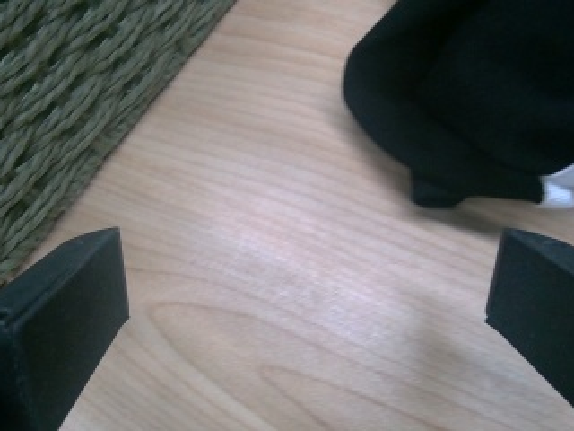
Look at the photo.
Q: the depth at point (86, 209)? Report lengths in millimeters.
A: Approx. 135 millimeters.
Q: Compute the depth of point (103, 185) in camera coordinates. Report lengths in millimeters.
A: Approx. 139 millimeters.
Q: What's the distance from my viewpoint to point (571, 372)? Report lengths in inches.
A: Approx. 2.8 inches.
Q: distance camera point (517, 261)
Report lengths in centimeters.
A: Approx. 7.9 centimeters.
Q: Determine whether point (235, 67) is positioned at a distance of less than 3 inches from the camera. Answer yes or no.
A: No.
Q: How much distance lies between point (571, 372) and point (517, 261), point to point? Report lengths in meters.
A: Approx. 0.021 meters.
